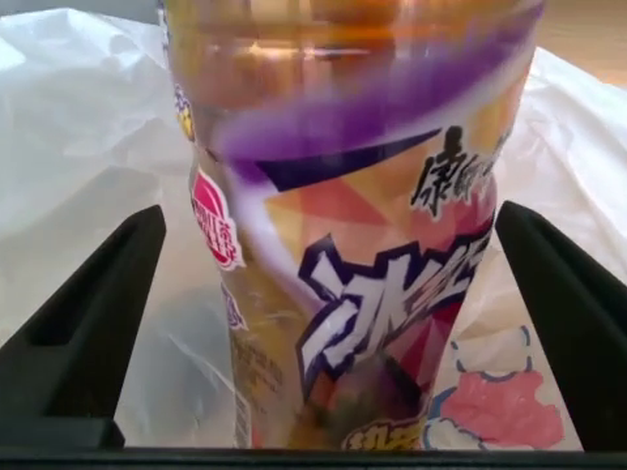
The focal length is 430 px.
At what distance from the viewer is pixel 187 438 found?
161mm

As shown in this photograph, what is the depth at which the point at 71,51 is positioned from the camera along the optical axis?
82mm

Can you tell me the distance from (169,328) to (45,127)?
99 millimetres

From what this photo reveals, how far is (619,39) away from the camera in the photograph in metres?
0.29

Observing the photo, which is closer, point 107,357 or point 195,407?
point 107,357

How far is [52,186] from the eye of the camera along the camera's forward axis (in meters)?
0.10

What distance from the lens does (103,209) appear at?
0.387ft

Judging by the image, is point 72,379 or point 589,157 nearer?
point 72,379

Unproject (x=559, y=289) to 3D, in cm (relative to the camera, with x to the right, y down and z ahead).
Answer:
(5.4, 1.2, 9.5)

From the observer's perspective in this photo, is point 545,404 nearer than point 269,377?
No

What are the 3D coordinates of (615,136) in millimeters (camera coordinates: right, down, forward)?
(104, -34, 149)

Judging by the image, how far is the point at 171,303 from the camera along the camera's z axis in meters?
0.17

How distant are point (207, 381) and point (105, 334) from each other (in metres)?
0.10

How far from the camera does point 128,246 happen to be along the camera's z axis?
98 mm

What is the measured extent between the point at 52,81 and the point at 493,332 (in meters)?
0.19

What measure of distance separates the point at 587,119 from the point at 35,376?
0.572 ft

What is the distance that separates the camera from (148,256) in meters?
0.10

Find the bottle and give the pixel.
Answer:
(358, 196)
